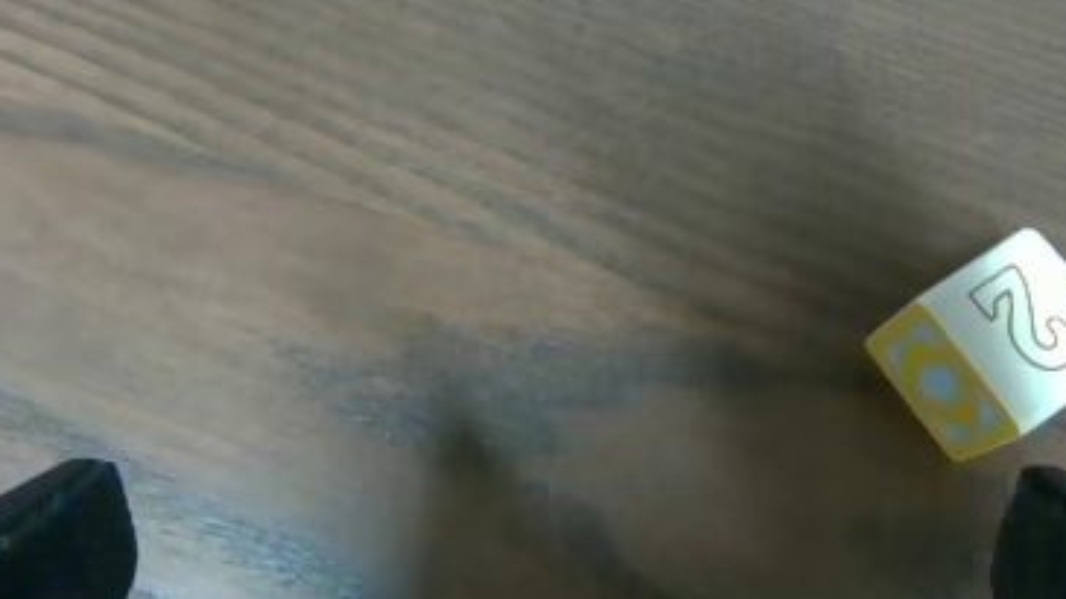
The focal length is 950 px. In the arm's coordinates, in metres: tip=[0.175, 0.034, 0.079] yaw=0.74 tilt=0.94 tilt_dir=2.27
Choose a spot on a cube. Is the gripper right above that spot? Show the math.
Cube: at (1006, 340)
Where the gripper would land: (520, 587)
Error right in the picture ≈ 0.085 m
Error up in the picture ≈ 0.040 m
Picture right, in the arm's axes = (cos(yaw), sin(yaw)) = (cos(0.74), sin(0.74)) = (0.738, 0.674)
Picture up, in the arm's axes = (-sin(yaw), cos(yaw)) = (-0.674, 0.738)
Move = error right × picture right + error up × picture up = 0.085 × (0.738, 0.674) + 0.040 × (-0.674, 0.738) = (0.036, 0.087) m
Target = tip + move = (0.175, 0.034) + (0.036, 0.087) = (0.211, 0.121) m
Distance to move = √(0.036² + 0.087²) = 0.094 m
Lined up (within 0.02 m)? 0.094 ≥ 0.02, so no
